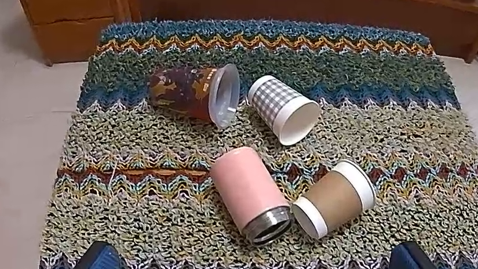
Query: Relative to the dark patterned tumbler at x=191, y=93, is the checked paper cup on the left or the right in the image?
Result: right
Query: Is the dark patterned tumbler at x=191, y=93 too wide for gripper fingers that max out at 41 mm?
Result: yes
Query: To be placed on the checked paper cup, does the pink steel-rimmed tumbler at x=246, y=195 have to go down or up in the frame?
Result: up
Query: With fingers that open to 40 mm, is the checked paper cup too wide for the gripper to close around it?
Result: yes
